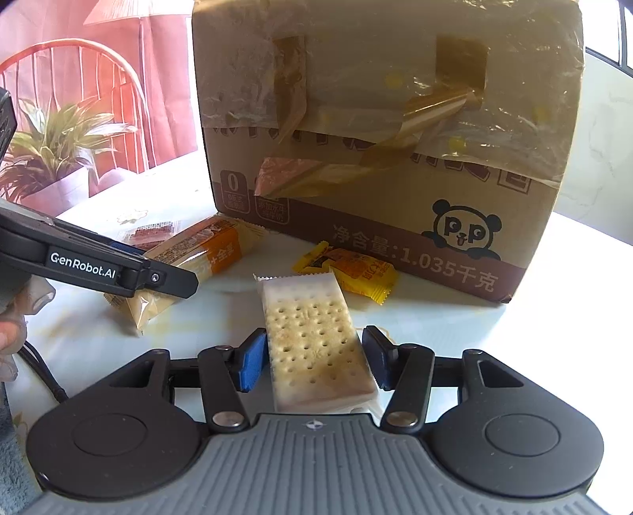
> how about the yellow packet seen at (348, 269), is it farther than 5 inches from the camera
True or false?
True.
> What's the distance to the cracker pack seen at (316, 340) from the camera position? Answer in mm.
128
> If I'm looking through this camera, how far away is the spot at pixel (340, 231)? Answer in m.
0.226
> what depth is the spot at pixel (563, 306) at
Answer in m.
0.173
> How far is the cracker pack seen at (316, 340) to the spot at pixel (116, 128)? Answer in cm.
52.7
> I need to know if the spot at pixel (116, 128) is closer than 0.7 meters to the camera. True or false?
True.
